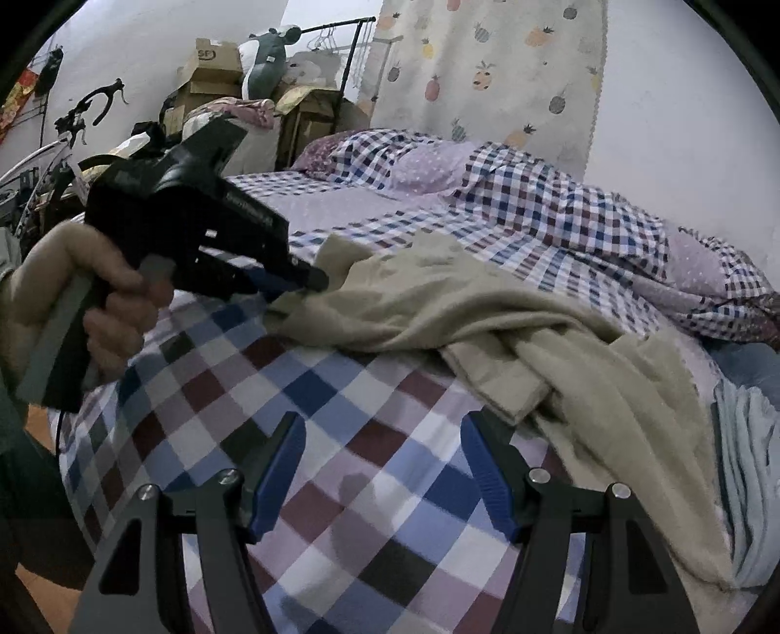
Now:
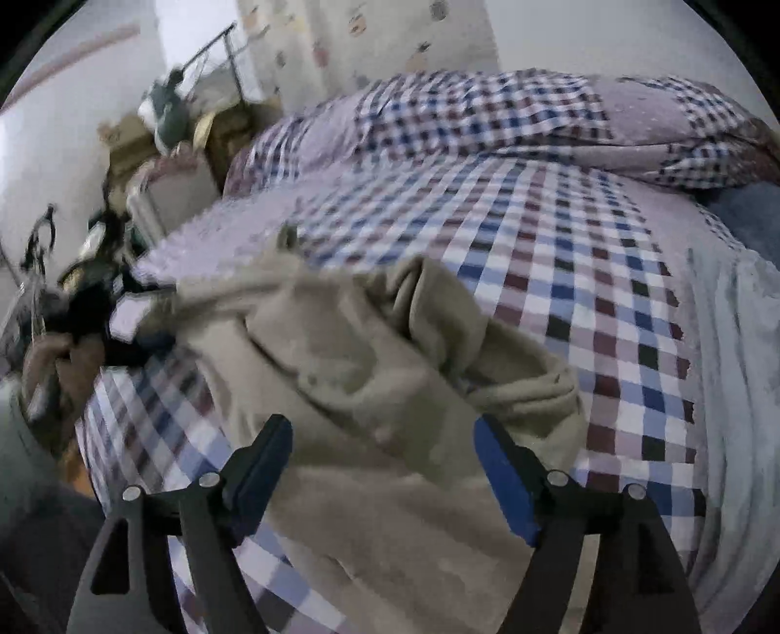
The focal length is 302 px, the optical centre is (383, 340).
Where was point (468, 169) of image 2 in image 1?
[558, 260]
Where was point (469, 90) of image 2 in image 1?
[572, 191]
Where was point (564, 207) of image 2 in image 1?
[631, 322]
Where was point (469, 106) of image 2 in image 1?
[570, 205]
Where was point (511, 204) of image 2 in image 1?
[601, 306]
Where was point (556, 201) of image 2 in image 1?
[626, 315]
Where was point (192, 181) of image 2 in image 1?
[256, 139]
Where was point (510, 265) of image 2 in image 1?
hidden
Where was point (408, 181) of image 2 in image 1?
[510, 246]
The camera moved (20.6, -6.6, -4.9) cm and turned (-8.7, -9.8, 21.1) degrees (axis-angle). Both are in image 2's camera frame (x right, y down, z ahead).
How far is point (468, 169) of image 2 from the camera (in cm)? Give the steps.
Same point in image 1: (558, 260)
Lens distortion: too large to triangulate
Depth by eye ≈ 52.2 cm
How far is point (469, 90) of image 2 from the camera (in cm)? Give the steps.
Same point in image 1: (572, 191)
Lens distortion: too large to triangulate
Depth by eye ≈ 51.5 cm
